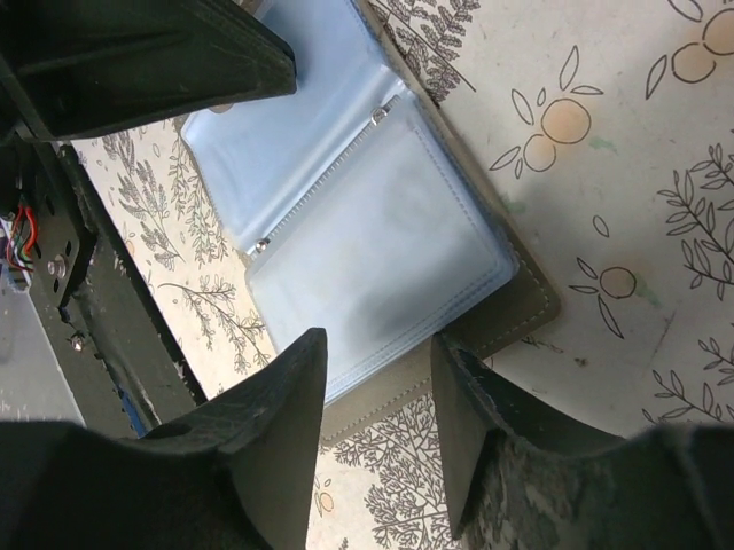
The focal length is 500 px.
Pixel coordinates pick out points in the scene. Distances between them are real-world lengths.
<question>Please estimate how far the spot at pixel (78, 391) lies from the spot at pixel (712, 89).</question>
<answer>Somewhere around 14.4 inches.</answer>
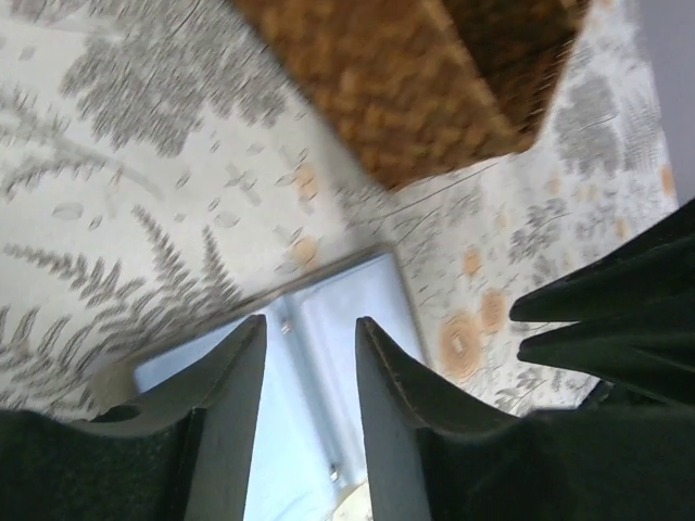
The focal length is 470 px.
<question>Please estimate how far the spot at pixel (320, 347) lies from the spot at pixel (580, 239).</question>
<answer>Somewhere around 11.9 inches.</answer>
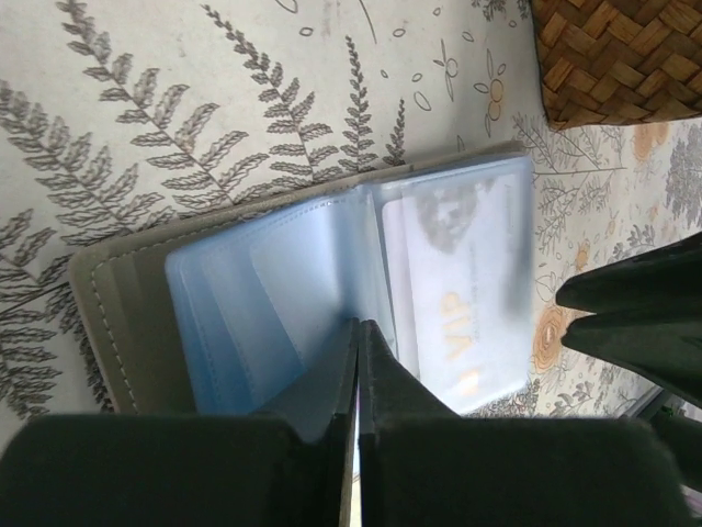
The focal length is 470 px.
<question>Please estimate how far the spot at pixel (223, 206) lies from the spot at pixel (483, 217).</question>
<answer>Somewhere around 3.7 inches.</answer>
